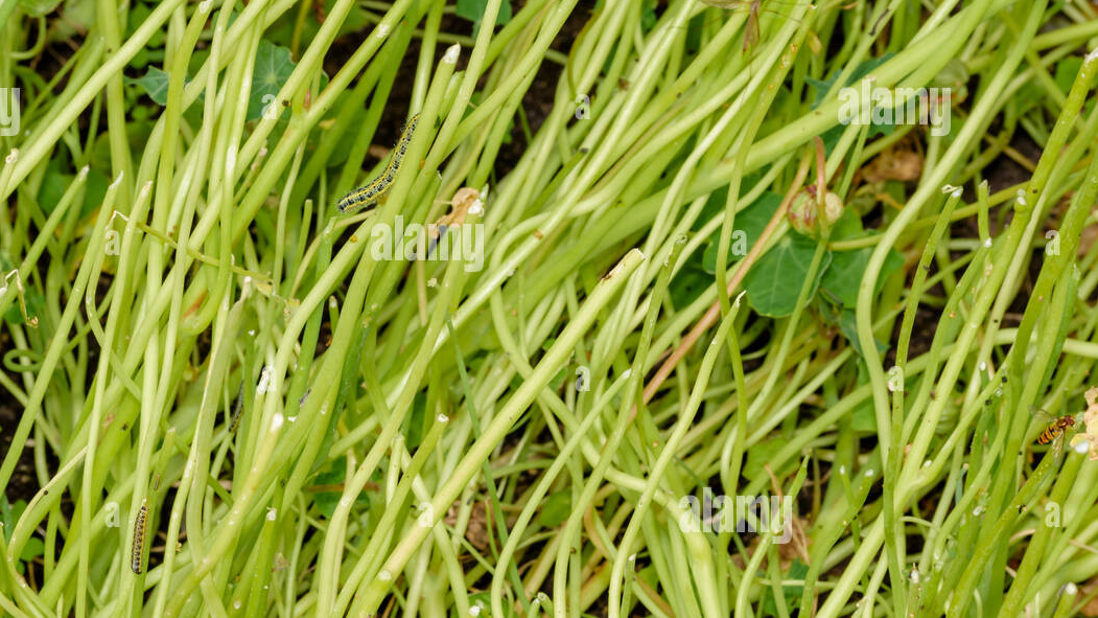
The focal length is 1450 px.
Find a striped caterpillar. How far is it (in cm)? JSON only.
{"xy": [378, 180], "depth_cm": 43.2}
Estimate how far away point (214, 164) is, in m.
0.43
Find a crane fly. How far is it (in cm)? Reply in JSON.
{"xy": [752, 15], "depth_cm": 45.9}
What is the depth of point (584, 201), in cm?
46.4
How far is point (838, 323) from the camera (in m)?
0.50
